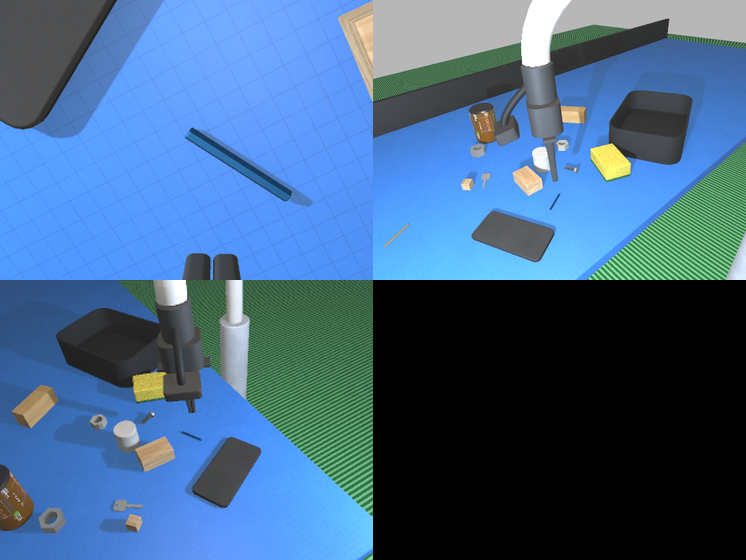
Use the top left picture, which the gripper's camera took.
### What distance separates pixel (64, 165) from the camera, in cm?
20.8

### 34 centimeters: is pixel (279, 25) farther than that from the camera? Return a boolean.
false

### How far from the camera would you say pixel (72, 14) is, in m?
0.181

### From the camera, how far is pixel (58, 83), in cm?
18.9

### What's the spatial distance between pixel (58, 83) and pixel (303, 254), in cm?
12.2

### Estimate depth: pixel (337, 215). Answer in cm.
20.1

